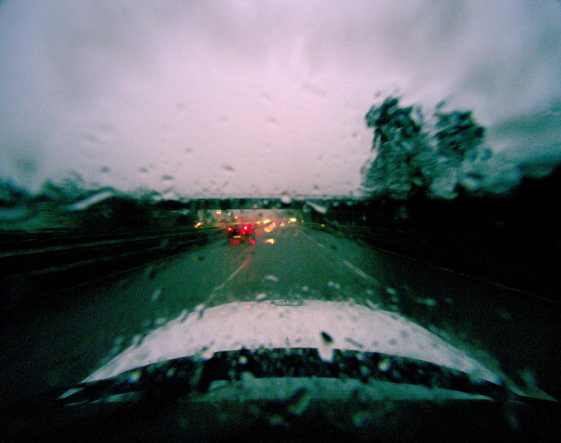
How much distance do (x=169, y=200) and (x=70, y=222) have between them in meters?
15.7

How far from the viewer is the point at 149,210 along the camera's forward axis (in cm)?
5164

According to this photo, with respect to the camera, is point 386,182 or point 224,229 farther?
point 386,182

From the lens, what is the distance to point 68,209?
38566 millimetres

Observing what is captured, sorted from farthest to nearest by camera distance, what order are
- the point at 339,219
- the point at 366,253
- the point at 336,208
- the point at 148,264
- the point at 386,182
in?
the point at 339,219 → the point at 336,208 → the point at 386,182 → the point at 366,253 → the point at 148,264

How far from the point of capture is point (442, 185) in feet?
71.0

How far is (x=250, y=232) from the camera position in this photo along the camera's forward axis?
547 inches

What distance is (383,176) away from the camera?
23617 millimetres

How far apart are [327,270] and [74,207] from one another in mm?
53302

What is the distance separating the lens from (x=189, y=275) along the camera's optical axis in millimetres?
5911

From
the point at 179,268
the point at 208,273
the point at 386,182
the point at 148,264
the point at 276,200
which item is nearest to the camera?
the point at 208,273

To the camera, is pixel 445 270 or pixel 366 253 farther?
pixel 366 253

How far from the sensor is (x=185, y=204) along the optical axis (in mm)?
45680

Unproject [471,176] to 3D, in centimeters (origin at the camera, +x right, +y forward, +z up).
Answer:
(2968, 3339, 681)

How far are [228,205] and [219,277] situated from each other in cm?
4403

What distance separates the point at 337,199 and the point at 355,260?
139 ft

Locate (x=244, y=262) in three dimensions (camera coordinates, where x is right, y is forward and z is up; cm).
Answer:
(-145, 768, -151)

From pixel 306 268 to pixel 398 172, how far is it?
2084 centimetres

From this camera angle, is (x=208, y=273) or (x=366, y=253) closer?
(x=208, y=273)

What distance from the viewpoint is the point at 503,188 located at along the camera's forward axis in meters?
14.4

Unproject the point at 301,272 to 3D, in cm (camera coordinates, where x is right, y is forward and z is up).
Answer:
(51, 633, -156)

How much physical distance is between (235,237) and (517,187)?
59.6 feet

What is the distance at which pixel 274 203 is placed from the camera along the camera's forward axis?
49.5 meters
